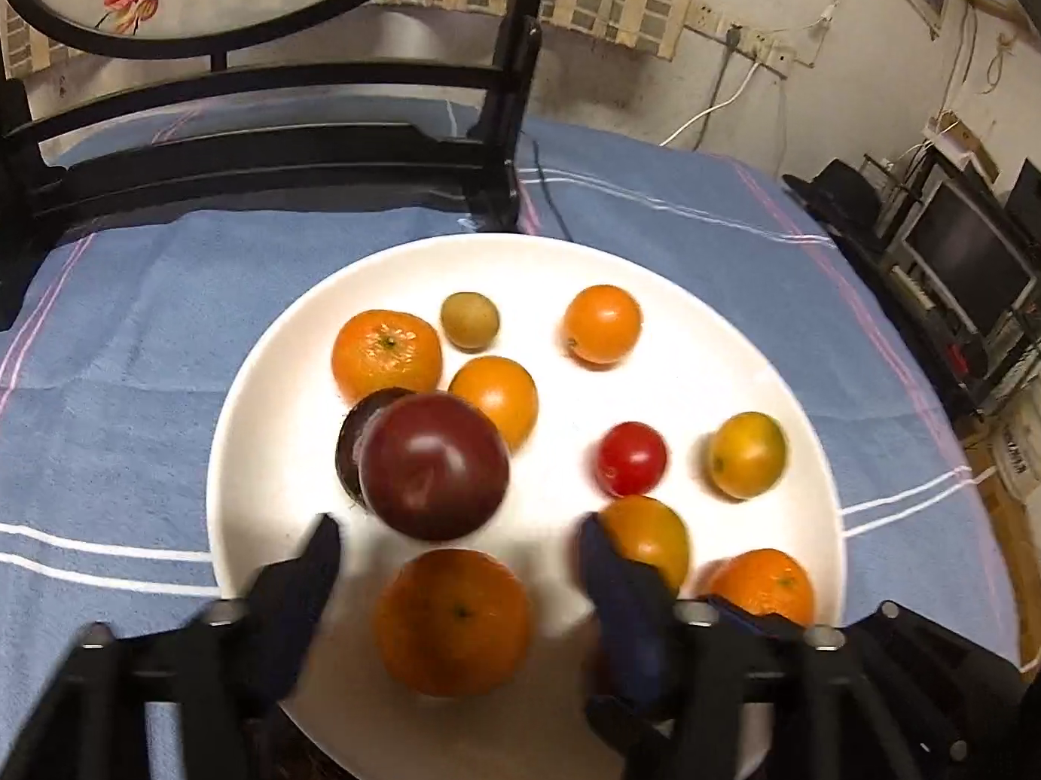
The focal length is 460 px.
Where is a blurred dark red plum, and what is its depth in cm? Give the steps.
Position in the image: (434, 466)
Edge pixels: (427, 393), (441, 541)
Apparent size = √((441 − 427)² + (541 − 393)²) = 149 px
True size ≈ 3.8 cm
Depth = focal length × true size / apparent size = 460 × 3.8 / 149 = 11.7 cm
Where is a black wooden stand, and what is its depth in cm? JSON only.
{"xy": [240, 169], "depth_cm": 23.4}
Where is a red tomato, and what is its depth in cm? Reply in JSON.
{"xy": [632, 458], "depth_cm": 16.0}
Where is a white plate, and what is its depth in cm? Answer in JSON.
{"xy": [255, 394], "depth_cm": 15.2}
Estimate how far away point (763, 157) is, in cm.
88.2
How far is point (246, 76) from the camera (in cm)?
18.7
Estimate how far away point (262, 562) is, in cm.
12.4
